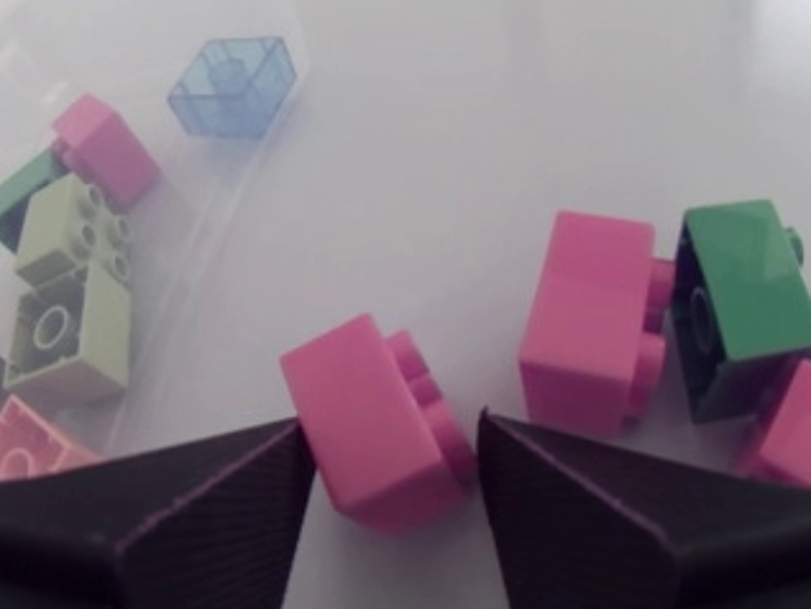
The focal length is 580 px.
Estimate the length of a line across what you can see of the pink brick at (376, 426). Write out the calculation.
Actual size ≈ 2.5 cm
Edges: (315, 457), (441, 394)
Size in the image = sqrt((441 - 315)^2 + (457 - 394)^2) = 141 px
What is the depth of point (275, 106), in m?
0.188
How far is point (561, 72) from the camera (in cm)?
17.0
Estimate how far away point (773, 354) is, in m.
0.078
